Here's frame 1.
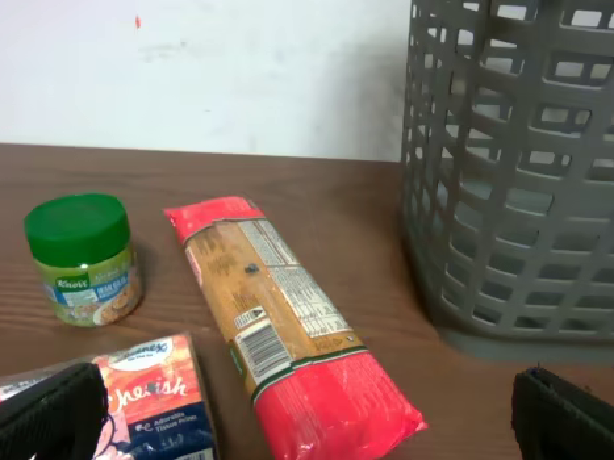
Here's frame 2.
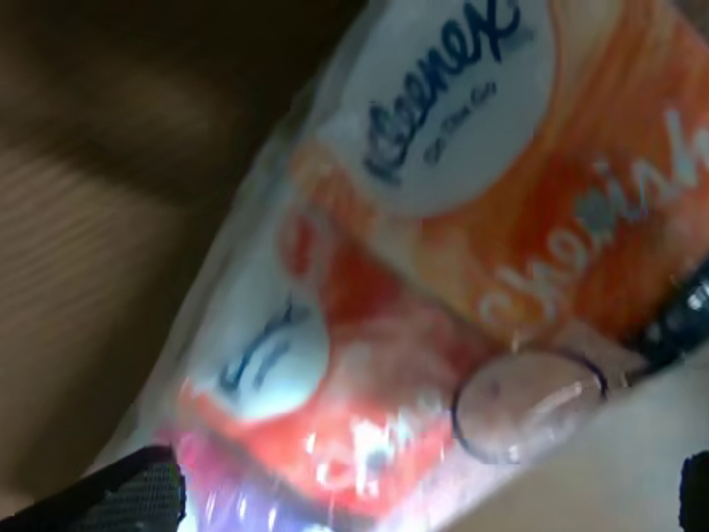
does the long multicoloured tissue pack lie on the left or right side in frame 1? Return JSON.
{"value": "left"}
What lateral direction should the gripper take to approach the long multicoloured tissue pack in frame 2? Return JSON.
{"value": "right"}
